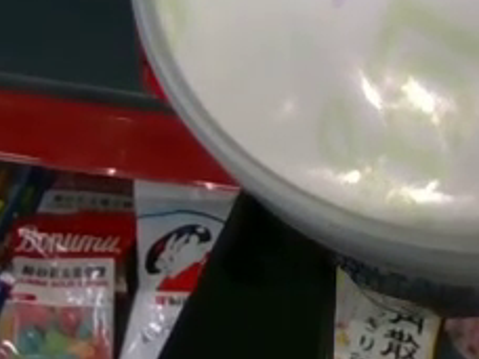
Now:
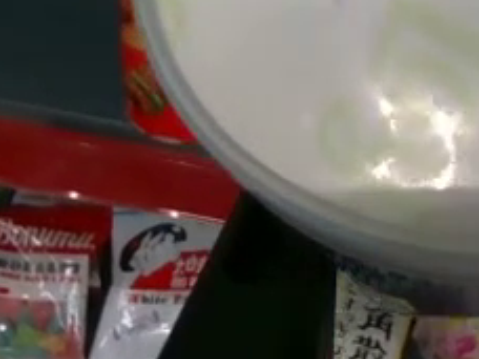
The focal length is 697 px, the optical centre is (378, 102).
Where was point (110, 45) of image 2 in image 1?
[124, 24]
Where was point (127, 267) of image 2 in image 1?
[153, 269]
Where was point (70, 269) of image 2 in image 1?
[96, 273]
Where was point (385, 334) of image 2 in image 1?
[417, 327]
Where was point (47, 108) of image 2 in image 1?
[64, 81]
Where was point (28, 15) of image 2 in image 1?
out of view
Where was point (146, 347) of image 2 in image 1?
hidden
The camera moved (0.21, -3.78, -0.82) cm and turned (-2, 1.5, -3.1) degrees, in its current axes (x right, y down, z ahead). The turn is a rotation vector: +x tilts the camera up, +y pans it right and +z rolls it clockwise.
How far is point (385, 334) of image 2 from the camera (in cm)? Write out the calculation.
Same point in image 1: (417, 327)
Lens distortion: small
With the camera's turn undone = (417, 327) rotated by (2, -1.5, 3.1) degrees = (387, 302)
Parallax in y = 302 - 334 = -32 px
Pixels from centre = 302 - 102 = 200 px
Depth = (focal length * move down - pixels from centre * move ahead) / parallax = (697 * (-3.78) - 200 * (-0.82)) / (-32) = (-2634.66 - (-164)) / (-32) = -2470.66 / (-32) = 77.2 cm
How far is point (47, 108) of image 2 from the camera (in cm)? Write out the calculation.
Same point in image 1: (64, 81)
Lens distortion: small
With the camera's turn undone = (64, 81) rotated by (2, -1.5, 3.1) degrees = (43, 39)
Parallax in y = 39 - 108 = -69 px
Pixels from centre = 39 - 102 = -63 px
Depth = (focal length * move down - pixels from centre * move ahead) / parallax = (697 * (-3.78) - (-63) * (-0.82)) / (-69) = (-2634.66 - 51.66) / (-69) = -2686.32 / (-69) = 38.9 cm
